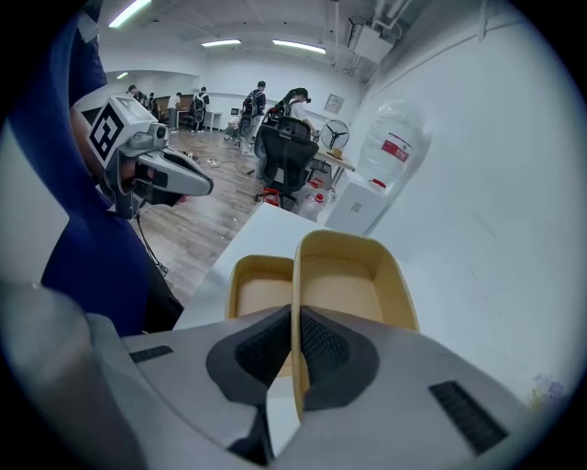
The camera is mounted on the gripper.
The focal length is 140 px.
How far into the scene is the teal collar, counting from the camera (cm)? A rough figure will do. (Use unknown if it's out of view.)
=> unknown
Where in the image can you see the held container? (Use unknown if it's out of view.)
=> column 348, row 275
